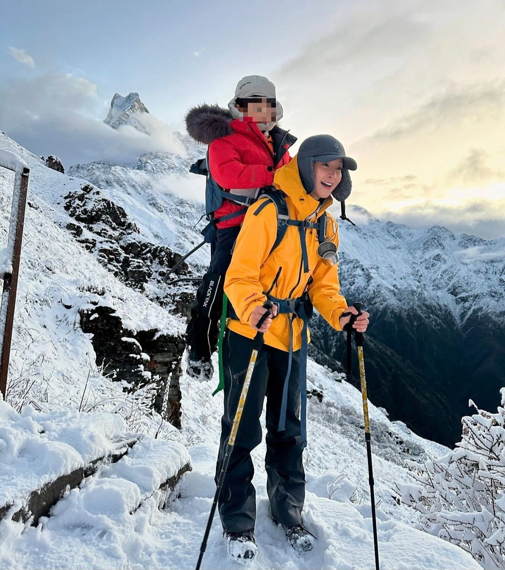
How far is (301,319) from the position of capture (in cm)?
305

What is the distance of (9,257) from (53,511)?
191 centimetres

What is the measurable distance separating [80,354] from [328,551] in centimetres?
626

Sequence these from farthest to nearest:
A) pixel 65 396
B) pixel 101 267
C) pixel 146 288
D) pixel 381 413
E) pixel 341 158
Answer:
pixel 381 413 → pixel 146 288 → pixel 101 267 → pixel 65 396 → pixel 341 158

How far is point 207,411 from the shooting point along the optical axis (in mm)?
12242

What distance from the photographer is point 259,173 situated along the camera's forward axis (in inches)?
121

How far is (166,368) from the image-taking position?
9.72 metres

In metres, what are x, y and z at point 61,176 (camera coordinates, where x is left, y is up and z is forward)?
(15.14, 8.60, 31.45)

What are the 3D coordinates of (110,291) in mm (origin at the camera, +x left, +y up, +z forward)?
(4149, -177, 11562)

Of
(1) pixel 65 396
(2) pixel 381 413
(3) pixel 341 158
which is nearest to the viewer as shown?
(3) pixel 341 158

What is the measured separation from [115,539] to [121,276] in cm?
1920

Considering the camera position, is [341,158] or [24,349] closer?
[341,158]

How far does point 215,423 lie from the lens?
37.8ft

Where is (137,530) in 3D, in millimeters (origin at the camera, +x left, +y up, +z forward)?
(713, -1519, 2455)

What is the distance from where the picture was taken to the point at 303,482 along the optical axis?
2.92 meters

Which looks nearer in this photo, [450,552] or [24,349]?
[450,552]

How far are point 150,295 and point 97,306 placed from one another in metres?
11.3

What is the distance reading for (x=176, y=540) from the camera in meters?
2.54

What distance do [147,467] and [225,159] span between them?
2.42 m

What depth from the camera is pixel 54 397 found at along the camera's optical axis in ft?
16.4

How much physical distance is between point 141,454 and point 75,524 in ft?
2.94

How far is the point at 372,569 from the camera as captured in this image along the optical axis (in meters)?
2.42

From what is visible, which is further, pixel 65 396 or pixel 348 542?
pixel 65 396
